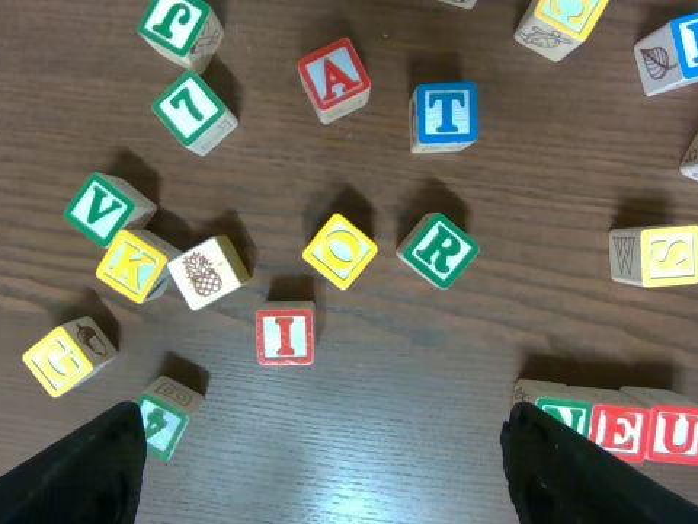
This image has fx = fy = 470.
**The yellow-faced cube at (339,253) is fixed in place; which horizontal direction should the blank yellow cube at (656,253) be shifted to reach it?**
left

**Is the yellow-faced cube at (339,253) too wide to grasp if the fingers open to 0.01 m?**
yes

